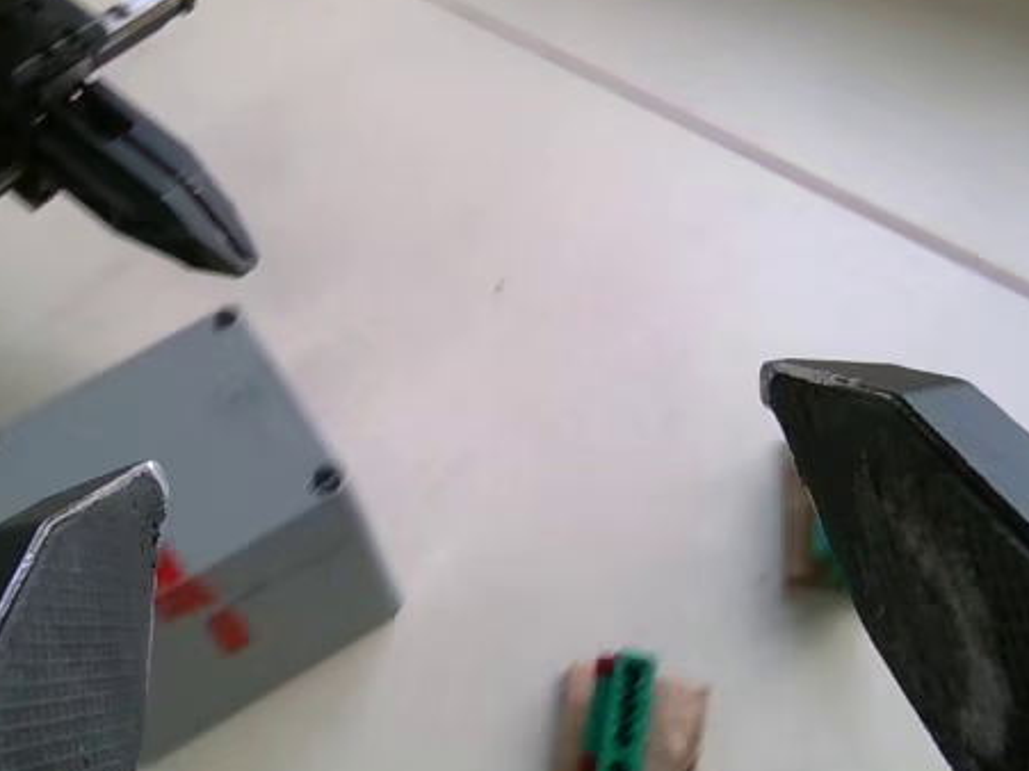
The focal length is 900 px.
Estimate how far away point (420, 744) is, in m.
0.191
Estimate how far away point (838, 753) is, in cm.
17.5
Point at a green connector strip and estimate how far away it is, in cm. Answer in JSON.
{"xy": [614, 744], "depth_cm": 17.1}
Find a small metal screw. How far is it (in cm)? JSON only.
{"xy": [327, 477], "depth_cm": 18.4}
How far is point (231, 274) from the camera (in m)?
0.251
